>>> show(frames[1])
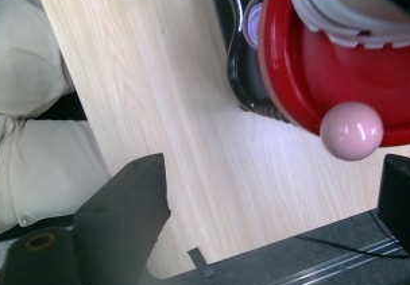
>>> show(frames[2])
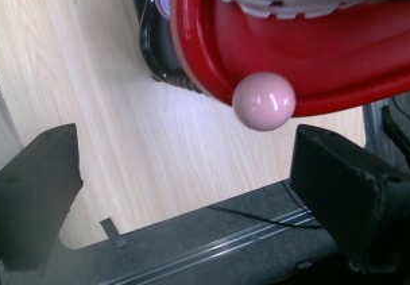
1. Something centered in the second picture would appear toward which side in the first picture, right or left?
right
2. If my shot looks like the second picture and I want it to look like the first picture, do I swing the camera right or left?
left
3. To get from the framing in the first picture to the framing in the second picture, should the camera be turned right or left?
right
